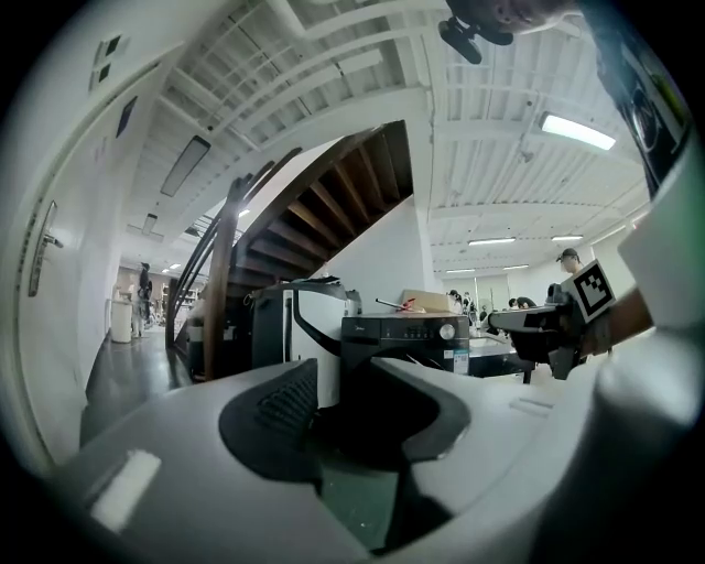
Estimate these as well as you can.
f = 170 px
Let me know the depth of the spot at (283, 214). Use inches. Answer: 60.9
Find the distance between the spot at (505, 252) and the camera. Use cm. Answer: 394.1
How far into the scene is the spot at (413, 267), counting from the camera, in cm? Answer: 219.9
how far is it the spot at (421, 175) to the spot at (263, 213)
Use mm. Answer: 1811
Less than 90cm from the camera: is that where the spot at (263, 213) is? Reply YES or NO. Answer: NO
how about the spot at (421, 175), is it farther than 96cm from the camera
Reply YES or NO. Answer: YES
